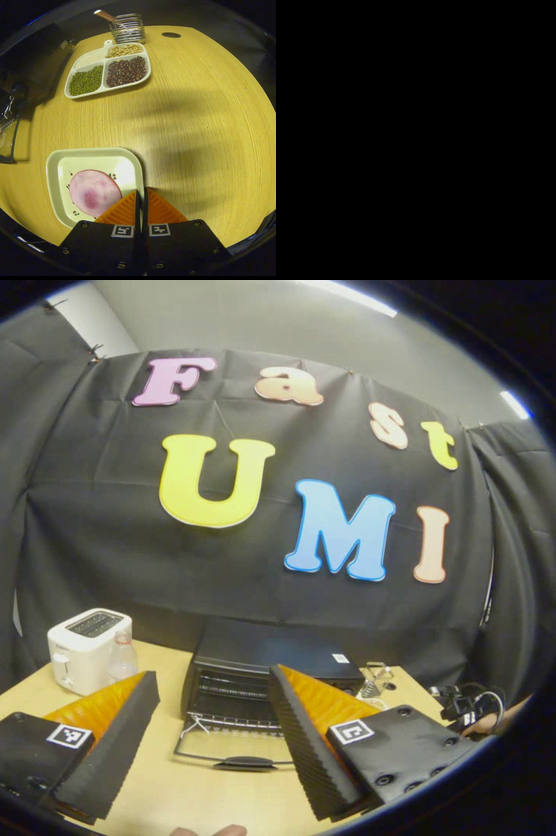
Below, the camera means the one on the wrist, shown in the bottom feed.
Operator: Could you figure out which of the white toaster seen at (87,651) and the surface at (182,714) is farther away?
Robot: surface at (182,714)
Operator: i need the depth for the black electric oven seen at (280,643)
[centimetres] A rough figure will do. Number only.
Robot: 53
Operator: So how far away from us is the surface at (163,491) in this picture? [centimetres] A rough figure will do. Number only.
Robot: 66
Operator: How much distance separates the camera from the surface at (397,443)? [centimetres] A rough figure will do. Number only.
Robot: 82
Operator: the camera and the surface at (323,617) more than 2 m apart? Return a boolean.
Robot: false
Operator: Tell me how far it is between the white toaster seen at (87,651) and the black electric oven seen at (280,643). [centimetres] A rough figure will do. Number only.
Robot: 41
